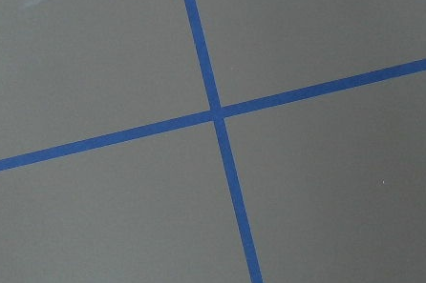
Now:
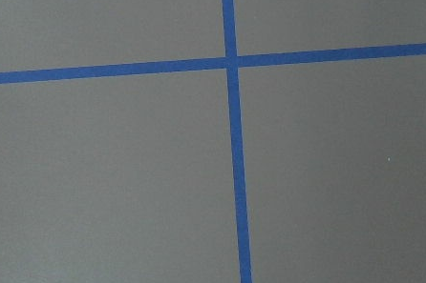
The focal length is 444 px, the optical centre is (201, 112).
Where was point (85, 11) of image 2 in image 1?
[70, 89]
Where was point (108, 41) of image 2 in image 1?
[96, 113]
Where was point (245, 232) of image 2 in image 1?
[258, 274]
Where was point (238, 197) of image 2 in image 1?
[245, 242]
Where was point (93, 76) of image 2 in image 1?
[87, 149]
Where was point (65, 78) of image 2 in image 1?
[61, 155]
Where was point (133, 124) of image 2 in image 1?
[133, 188]
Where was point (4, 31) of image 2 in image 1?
out of view
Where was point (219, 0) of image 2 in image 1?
[195, 57]
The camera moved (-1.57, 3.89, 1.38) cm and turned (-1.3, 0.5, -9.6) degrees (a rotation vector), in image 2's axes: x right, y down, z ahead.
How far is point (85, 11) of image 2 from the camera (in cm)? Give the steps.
Same point in image 1: (70, 89)
Lens distortion: small
Without the rotation = (70, 89) rotated by (1.3, -0.5, 9.6) degrees = (72, 57)
Shift in y = 57 - 11 = 46 px
Pixels from centre = 57 - 112 = -55 px
Depth = (focal length × move down - pixels from centre × move ahead) / shift = (444 × 3.89 - (-55) × 1.38) / 46 = (1727.16 - (-75.9)) / 46 = 1803.06 / 46 = 39.2 cm
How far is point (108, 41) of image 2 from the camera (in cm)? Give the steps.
Same point in image 1: (96, 113)
Lens distortion: small
Without the rotation = (96, 113) rotated by (1.3, -0.5, 9.6) degrees = (94, 85)
Shift in y = 85 - 41 = 44 px
Pixels from centre = 85 - 112 = -27 px
Depth = (focal length × move down - pixels from centre × move ahead) / shift = (444 × 3.89 - (-27) × 1.38) / 44 = (1727.16 - (-37.26)) / 44 = 1764.42 / 44 = 40.1 cm
